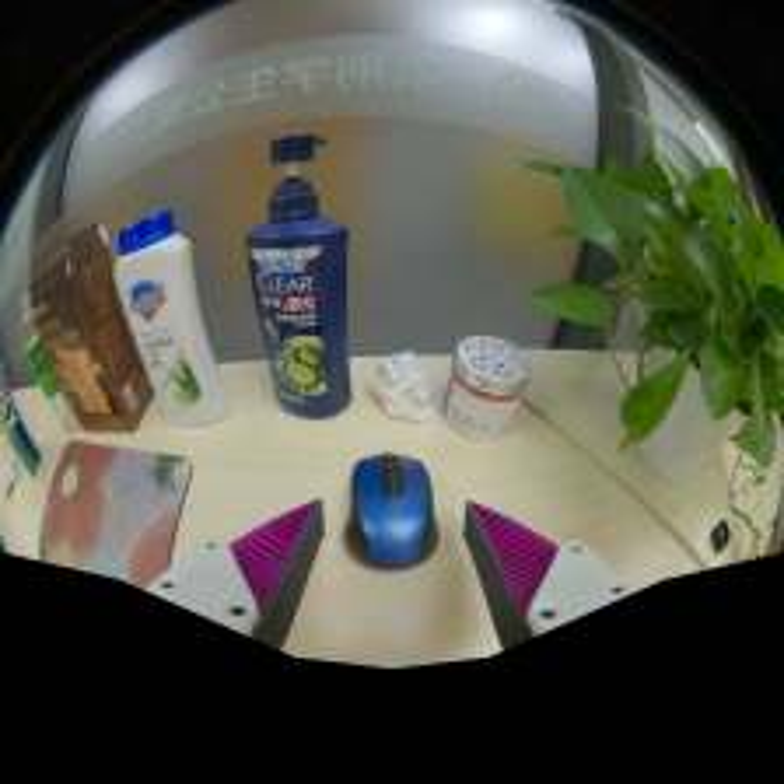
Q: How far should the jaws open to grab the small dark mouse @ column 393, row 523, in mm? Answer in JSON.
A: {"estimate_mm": 49}
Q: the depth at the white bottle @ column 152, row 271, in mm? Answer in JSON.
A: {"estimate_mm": 157}
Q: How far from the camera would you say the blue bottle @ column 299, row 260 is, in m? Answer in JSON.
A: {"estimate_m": 0.180}
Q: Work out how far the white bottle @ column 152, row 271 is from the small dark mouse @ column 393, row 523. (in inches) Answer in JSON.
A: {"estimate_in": 9.6}
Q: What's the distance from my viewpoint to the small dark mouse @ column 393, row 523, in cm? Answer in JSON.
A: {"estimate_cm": 17.0}
